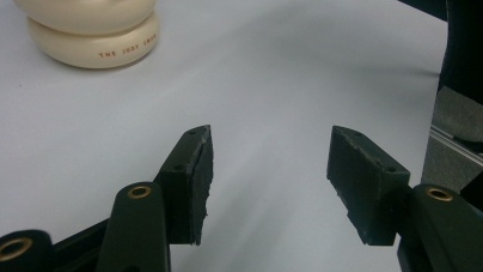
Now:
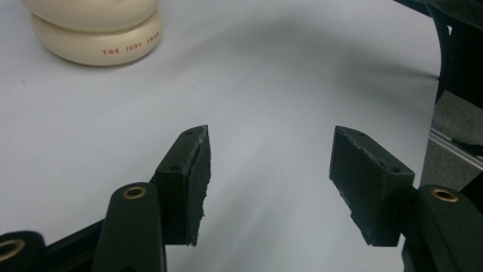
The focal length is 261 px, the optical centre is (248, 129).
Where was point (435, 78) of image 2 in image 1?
[436, 76]
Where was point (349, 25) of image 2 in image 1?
[348, 24]
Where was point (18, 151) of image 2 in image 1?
[16, 155]
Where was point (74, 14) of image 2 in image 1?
[70, 18]
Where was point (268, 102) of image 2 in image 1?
[267, 102]
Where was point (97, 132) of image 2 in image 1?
[95, 135]
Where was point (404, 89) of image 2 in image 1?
[404, 87]
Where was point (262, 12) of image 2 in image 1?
[260, 12]
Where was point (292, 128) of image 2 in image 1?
[291, 128]
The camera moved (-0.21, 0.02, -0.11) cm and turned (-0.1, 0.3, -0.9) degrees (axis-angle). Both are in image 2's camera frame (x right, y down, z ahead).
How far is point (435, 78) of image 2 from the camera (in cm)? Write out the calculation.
In image 1: (436, 76)
Lens distortion: small
With the camera's turn undone = (436, 76) rotated by (0.1, -0.3, 0.9) degrees = (435, 79)
Parallax in y = 79 - 78 = 1 px, too small to triangulate
Depth ≈ 33.4 cm
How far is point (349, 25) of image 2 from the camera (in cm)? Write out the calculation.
In image 1: (348, 24)
Lens distortion: small
With the camera's turn undone = (348, 24) rotated by (0.1, -0.3, 0.9) degrees = (348, 25)
Parallax in x = 348 - 349 = -1 px, too small to triangulate
Depth ≈ 36.7 cm
